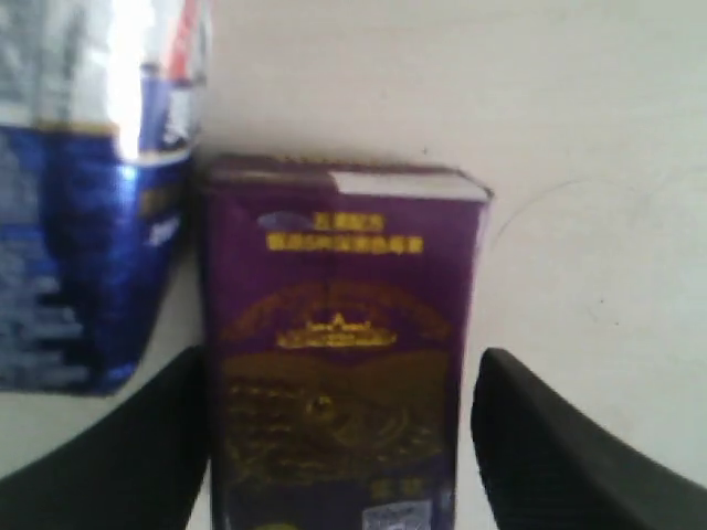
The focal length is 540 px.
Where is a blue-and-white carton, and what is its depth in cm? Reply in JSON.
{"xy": [90, 221], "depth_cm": 6.7}
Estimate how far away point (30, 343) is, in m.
0.070
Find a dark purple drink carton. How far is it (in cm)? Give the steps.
Position in the image: (344, 254)
Endpoints: (206, 341), (464, 341)
Span in the image = 464 - 206 = 258 px
Real span: about 4.4 cm
Distance from the camera = focal length * real span / span in the image = 540 * 4.4 / 258 = 9.2 cm
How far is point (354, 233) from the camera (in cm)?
8.4
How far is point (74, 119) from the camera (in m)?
0.063
